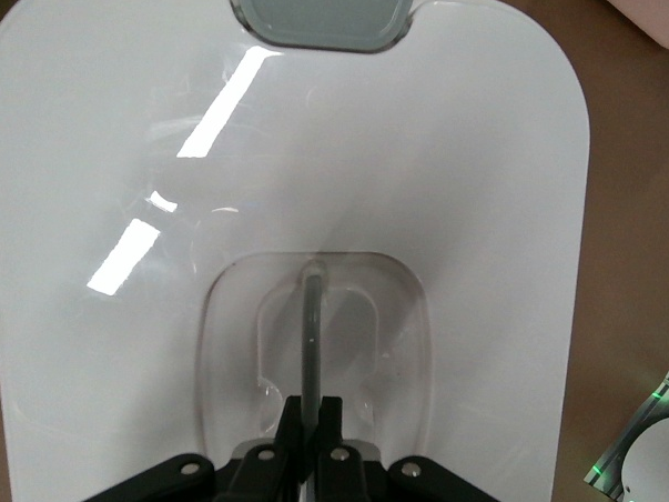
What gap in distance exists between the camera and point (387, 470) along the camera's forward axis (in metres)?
0.11

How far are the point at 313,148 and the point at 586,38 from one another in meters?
0.42

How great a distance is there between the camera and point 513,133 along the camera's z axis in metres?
0.18

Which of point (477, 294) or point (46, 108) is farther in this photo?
point (477, 294)

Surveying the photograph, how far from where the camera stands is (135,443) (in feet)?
0.62

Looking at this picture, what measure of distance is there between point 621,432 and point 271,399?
0.59m

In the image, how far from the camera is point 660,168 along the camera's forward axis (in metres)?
0.50

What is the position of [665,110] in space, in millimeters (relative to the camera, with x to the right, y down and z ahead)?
(375, -159, 482)

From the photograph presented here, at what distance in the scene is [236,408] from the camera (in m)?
0.20

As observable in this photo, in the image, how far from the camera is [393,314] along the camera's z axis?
0.674 ft

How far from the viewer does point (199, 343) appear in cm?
19.3

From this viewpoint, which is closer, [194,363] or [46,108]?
[46,108]

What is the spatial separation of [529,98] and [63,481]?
25.4 cm

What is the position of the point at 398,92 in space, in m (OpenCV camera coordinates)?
(0.027, -0.066, 0.181)

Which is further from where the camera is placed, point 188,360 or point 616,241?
point 616,241

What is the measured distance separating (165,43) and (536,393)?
0.734 feet

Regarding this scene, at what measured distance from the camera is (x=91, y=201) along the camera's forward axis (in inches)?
6.64
